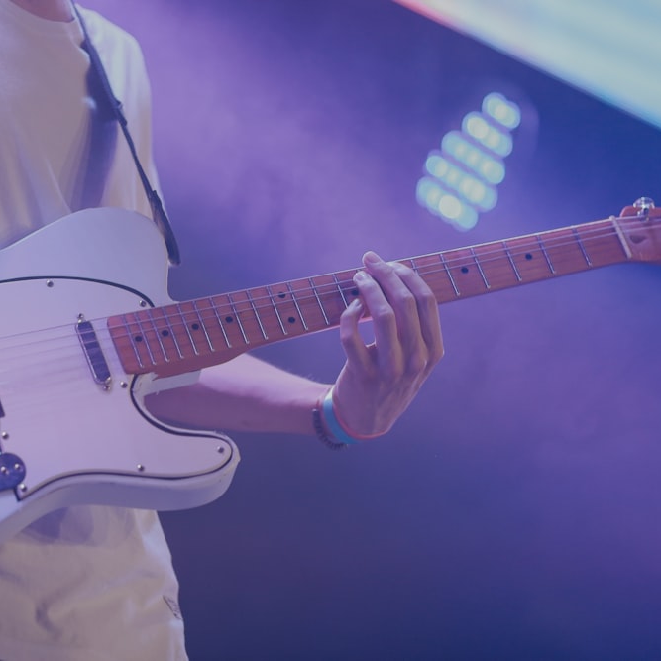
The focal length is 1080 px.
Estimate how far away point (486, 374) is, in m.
1.404
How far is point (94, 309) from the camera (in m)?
0.945
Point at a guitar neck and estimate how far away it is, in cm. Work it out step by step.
Position in the image: (338, 289)
Edges: (116, 345), (623, 238)
Size in the image = sqrt((623 - 116)^2 + (345 - 238)^2) = 518 px
True size ≈ 49.0 cm
Depth = focal length * true size / size in the image = 1080 * 49.0 / 518 = 102.2 cm
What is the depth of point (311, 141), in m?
1.384
